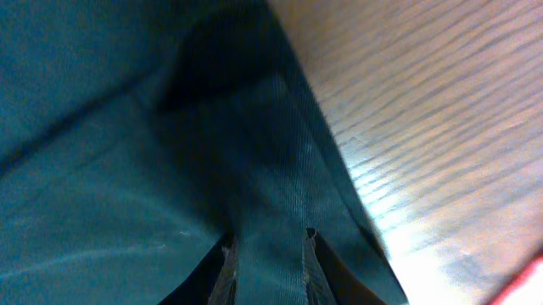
Q: how far to the fabric near (168,151) from the fingertips
A: 4 inches B: 13 inches C: 7 inches D: 2 inches
A: D: 2 inches
